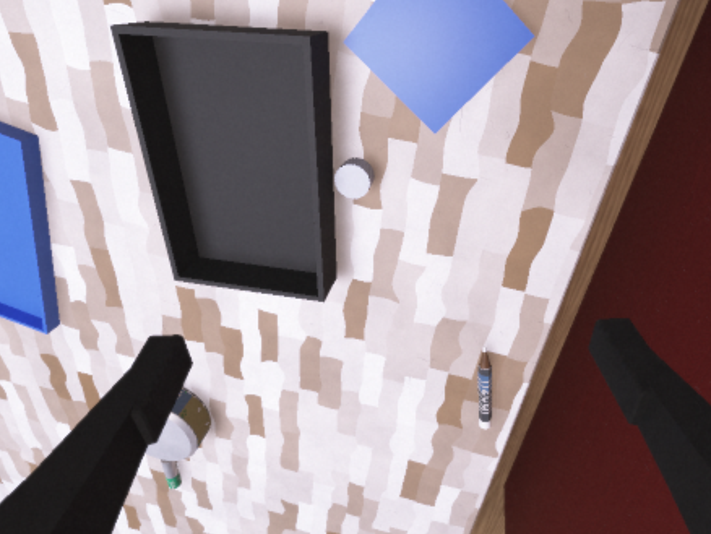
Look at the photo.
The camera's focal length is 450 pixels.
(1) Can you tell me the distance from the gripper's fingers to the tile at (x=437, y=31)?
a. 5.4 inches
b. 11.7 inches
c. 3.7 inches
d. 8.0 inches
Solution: d.
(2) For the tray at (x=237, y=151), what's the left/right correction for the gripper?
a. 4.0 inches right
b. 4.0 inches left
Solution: b.
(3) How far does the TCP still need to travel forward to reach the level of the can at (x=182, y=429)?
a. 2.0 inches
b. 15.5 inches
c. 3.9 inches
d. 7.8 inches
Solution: d.
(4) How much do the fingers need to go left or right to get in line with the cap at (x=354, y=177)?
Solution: 0.7 inches left
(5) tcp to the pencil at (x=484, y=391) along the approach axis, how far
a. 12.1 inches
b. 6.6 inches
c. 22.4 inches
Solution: b.
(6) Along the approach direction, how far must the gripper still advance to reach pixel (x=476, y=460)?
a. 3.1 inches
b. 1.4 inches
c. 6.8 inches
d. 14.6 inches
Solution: c.
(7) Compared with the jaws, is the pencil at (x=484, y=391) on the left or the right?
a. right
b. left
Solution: a.
